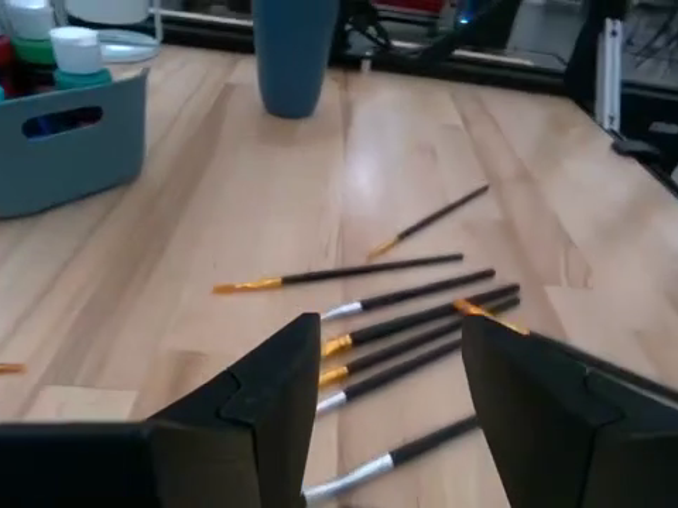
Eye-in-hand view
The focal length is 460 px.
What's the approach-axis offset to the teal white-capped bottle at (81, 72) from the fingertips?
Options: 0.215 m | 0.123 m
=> 0.215 m
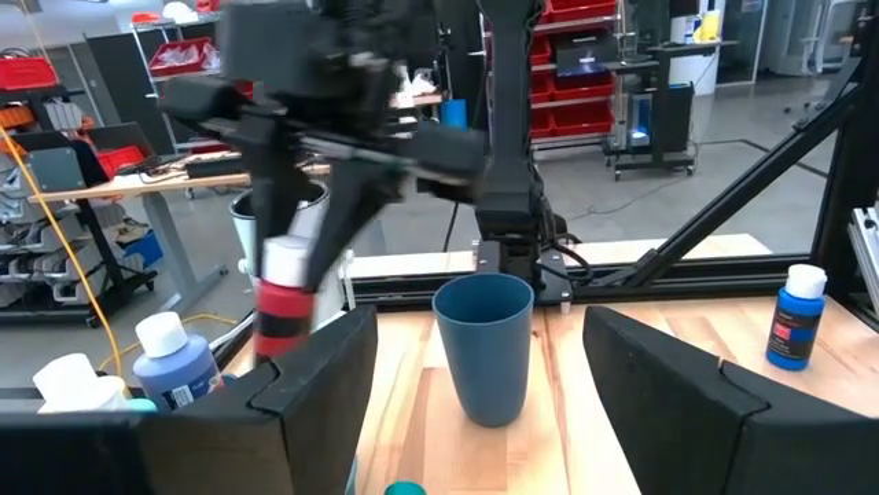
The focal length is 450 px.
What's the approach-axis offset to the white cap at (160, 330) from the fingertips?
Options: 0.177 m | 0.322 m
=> 0.177 m
